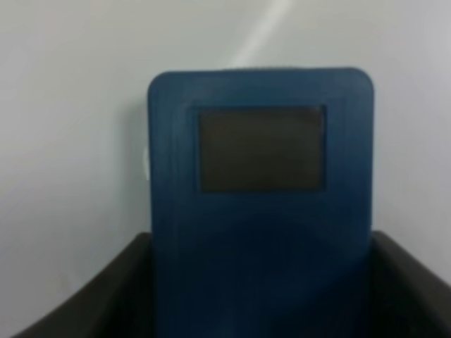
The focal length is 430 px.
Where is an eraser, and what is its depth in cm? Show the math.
Location: (261, 148)
Edges: (151, 203), (371, 203)
Size in the image = 371 − 151 = 220 px
Actual size ≈ 4.9 cm
Distance = focal length × actual size ÷ size in the image = 430 × 4.9 ÷ 220 = 9.6 cm
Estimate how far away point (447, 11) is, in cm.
12.1
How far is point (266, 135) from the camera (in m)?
0.09
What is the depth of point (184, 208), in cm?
9.6
